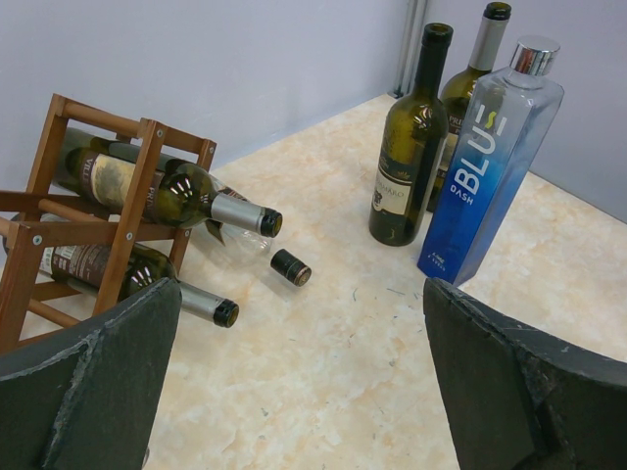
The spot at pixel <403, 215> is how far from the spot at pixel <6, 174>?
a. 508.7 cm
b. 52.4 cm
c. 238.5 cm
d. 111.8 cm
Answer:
b
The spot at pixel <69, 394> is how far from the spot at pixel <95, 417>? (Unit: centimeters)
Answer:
1.3 cm
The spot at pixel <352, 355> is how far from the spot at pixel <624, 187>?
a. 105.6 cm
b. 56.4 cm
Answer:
b
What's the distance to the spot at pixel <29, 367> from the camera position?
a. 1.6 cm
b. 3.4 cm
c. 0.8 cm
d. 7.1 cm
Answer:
d
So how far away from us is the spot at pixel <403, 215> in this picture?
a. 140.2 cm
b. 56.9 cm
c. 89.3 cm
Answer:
b
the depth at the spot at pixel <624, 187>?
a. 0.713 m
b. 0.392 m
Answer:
a
